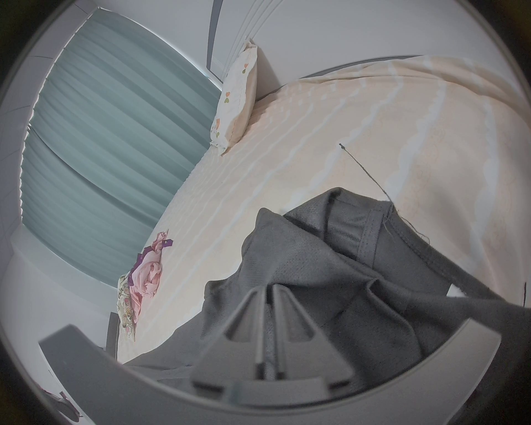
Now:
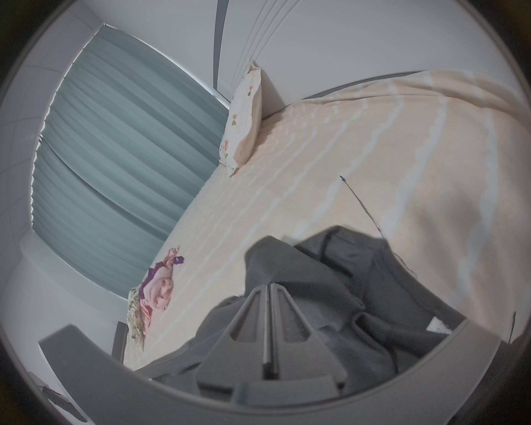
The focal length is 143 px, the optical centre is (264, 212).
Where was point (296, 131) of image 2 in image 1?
[291, 108]
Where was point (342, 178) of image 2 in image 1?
[341, 145]
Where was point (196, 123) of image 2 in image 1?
[187, 105]
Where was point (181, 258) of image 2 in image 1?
[170, 241]
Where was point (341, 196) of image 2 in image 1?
[340, 163]
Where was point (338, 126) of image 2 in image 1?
[336, 102]
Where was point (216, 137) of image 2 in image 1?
[208, 120]
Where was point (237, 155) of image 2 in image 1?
[229, 133]
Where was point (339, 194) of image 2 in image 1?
[338, 162]
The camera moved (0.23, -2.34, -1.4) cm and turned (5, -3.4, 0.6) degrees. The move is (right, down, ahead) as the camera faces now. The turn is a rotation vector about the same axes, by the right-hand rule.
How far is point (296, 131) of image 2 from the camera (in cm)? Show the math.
Same point in image 1: (291, 108)
Lens distortion: too large to triangulate
Estimated depth ≈ 35.6 cm
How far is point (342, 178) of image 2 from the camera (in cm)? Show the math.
Same point in image 1: (341, 145)
Lens distortion: too large to triangulate
Estimated depth ≈ 16.6 cm
